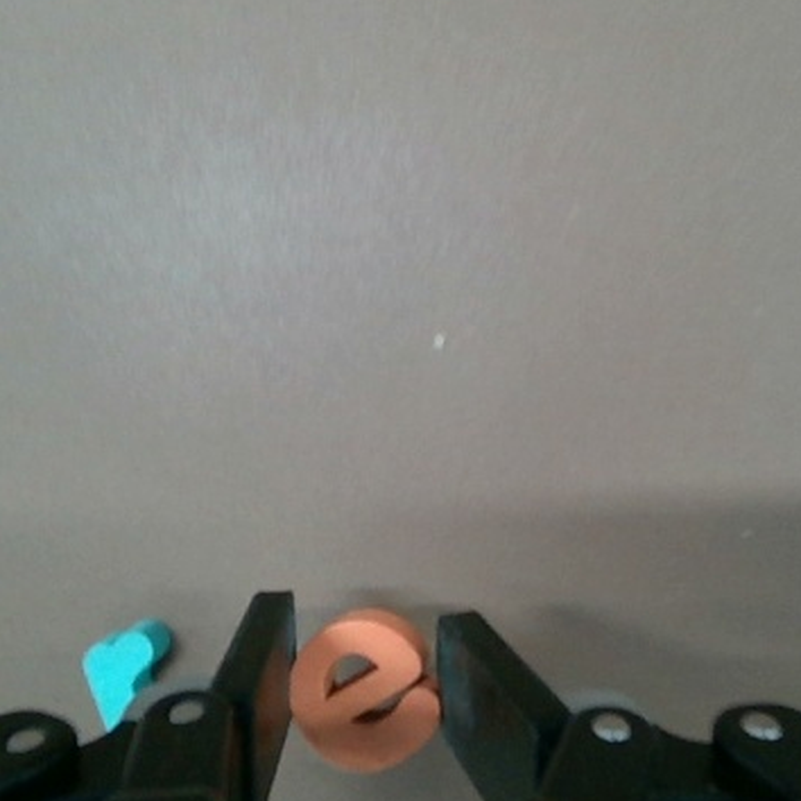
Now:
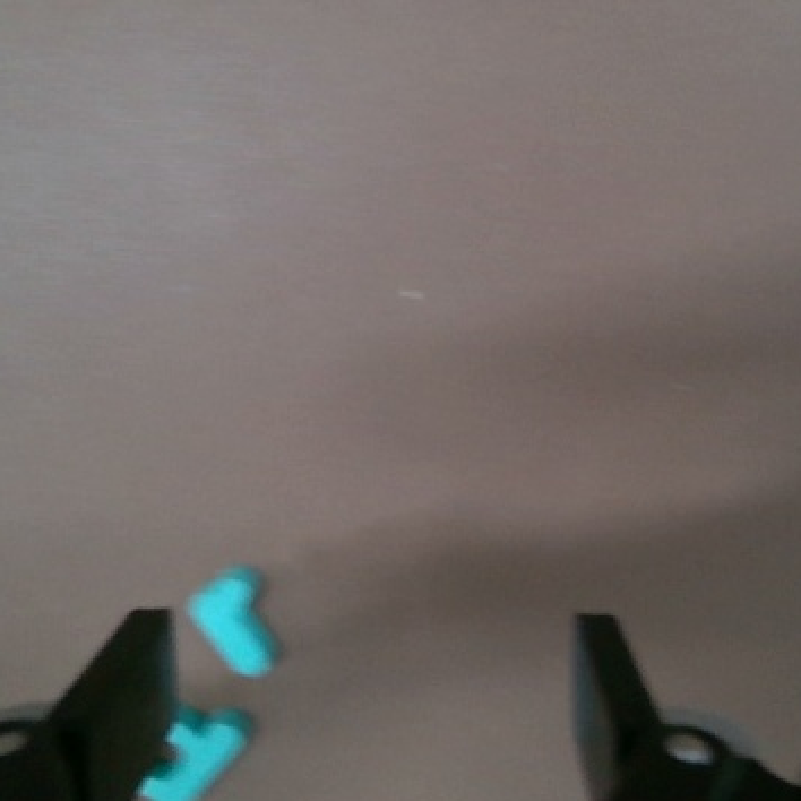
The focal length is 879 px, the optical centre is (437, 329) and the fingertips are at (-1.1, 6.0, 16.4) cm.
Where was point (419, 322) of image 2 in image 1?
[442, 373]
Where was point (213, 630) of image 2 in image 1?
[102, 693]
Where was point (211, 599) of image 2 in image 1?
[112, 655]
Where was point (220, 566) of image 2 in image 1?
[139, 615]
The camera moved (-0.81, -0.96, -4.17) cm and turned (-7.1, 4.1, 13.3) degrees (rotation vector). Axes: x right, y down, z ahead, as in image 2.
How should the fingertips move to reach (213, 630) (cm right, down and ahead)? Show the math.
Match in image 1: (102, 693)
Lens distortion: small
Without the rotation = (102, 693) rotated by (7.1, -4.1, -13.3) degrees = (126, 651)
Parallax in x = 126 - 213 = -87 px
Pixels from centre = 126 - 437 = -311 px
Depth = (focal length · move right - pixels from centre · move ahead) / parallax = (879 · (-0.81) - (-311) · (-4.17)) / (-87) = (-711.99 - 1296.87) / (-87) = -2008.86 / (-87) = 23.1 cm
Right of the camera = (x - centre x) · depth / focal length = (213 - 437) · 23.1 / 879 = -5.9 cm
Down from the camera = (y - centre y) · depth / focal length = (630 - 329) · 23.1 / 879 = 7.9 cm
From the fingertips = (right, down, depth) - fingertips = (-5.9, 7.9, 23.1) - (-1.1, 6.0, 16.4) = (-4.8, 1.9, 6.7) cm
Would closing now pinch that exact spot? no
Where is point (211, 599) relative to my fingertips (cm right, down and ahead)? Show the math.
Match in image 1: (112, 655)
Lens distortion: small
Without the rotation = (112, 655) rotated by (7.1, -4.1, -13.3) degrees = (126, 614)
Parallax in x = 126 - 211 = -85 px
Pixels from centre = 126 - 437 = -311 px
Depth = (focal length · move right - pixels from centre · move ahead) / parallax = (879 · (-0.81) - (-311) · (-4.17)) / (-85) = (-711.99 - 1296.87) / (-85) = -2008.86 / (-85) = 23.6 cm
Right of the camera = (x - centre x) · depth / focal length = (211 - 437) · 23.6 / 879 = -6.1 cm
Down from the camera = (y - centre y) · depth / focal length = (599 - 329) · 23.6 / 879 = 7.2 cm
From the fingertips = (right, down, depth) - fingertips = (-6.1, 7.2, 23.6) - (-1.1, 6.0, 16.4) = (-5.0, 1.2, 7.2) cm
Would closing now pinch that exact spot? no
